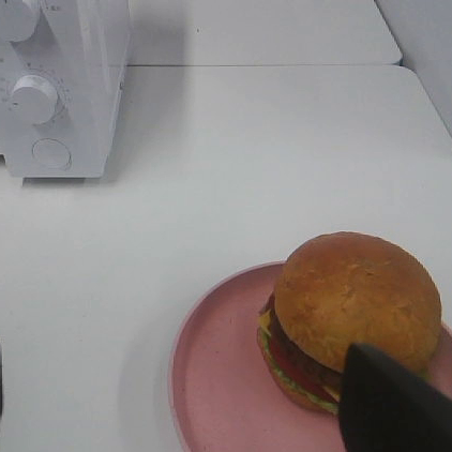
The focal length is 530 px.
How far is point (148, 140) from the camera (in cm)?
56.5
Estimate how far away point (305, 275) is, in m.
0.32
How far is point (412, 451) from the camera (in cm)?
9.2
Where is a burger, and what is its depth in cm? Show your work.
Pixel: (355, 304)
Opposite edges: (260, 351), (434, 283)
Apparent size = √((434 − 260)² + (351 − 283)²) = 187 px
Actual size ≈ 11.4 cm
Distance = focal length × actual size / apparent size = 530 × 11.4 / 187 = 32.3 cm
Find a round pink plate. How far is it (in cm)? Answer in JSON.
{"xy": [220, 403], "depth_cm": 34.9}
